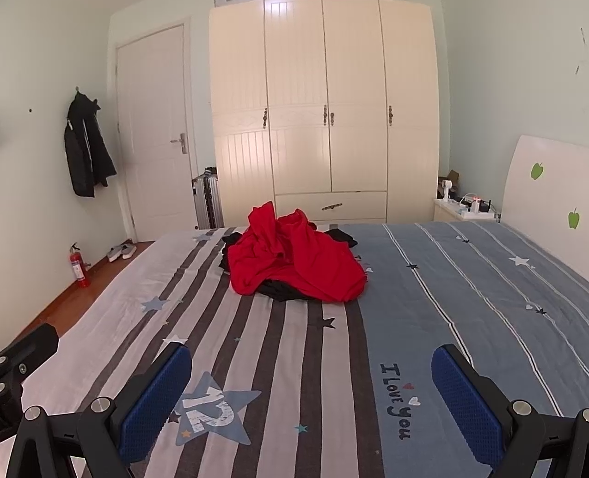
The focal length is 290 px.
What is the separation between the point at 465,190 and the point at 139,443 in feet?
7.880

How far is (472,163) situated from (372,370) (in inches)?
76.84

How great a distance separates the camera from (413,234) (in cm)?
120.6

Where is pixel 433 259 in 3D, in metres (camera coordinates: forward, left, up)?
(0.967, -0.512, -0.069)

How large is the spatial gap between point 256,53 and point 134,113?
1.441 meters

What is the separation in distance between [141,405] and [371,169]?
192.3 centimetres

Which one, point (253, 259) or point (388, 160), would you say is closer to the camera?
point (253, 259)

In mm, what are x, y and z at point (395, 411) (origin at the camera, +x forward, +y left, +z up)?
(422, -179, -309)

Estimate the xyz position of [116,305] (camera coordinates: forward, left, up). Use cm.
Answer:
(81.8, 61.1, -21.2)

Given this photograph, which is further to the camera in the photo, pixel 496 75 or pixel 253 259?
pixel 496 75

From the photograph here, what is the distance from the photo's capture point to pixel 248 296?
82.8 centimetres

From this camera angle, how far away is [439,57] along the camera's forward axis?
1902mm

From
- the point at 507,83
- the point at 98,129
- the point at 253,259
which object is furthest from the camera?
the point at 98,129

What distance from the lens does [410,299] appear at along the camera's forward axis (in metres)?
0.749

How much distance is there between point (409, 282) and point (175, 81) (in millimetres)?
2497

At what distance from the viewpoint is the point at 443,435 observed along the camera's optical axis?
1.154ft

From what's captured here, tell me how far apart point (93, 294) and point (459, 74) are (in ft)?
11.090

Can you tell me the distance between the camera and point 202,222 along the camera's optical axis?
217.5cm

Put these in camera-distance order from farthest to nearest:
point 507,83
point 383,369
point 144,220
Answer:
point 144,220 → point 507,83 → point 383,369

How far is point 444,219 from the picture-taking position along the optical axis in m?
1.665

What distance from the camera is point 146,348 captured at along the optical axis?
62.5cm

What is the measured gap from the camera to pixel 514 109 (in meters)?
1.204

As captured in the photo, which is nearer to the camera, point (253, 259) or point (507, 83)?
point (253, 259)
